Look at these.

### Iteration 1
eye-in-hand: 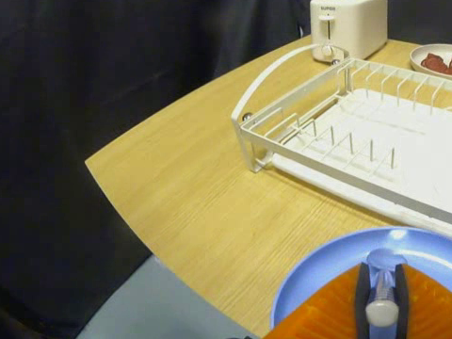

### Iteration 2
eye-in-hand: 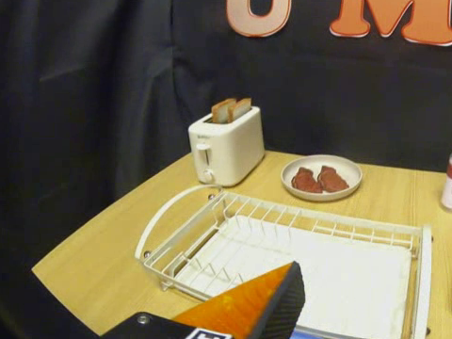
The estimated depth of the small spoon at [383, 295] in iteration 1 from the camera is 10.3 centimetres.
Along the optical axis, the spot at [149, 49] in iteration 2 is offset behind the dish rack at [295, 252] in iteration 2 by 47.1 centimetres.
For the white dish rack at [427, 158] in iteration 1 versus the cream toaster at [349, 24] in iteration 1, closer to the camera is the white dish rack.
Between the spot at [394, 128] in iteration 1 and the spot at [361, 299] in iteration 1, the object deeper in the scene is the spot at [394, 128] in iteration 1.
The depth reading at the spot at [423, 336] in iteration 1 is 7.0 centimetres.
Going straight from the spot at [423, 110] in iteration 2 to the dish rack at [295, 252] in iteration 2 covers 55.6 centimetres.
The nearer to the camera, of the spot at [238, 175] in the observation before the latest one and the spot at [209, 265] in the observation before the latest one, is the spot at [209, 265] in the observation before the latest one.
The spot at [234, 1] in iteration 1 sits 83.1 centimetres from the camera.
